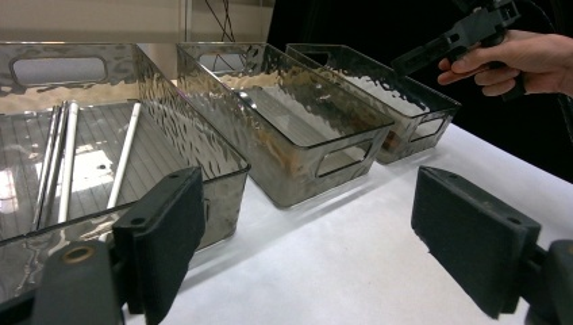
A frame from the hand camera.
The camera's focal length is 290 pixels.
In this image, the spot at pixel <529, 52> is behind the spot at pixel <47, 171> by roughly 0.063 m.
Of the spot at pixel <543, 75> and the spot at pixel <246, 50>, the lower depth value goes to the spot at pixel <543, 75>.
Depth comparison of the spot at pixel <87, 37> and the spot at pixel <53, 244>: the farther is the spot at pixel <87, 37>.
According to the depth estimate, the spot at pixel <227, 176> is 0.199 m from the camera.
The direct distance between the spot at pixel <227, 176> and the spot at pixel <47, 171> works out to 0.182 m.
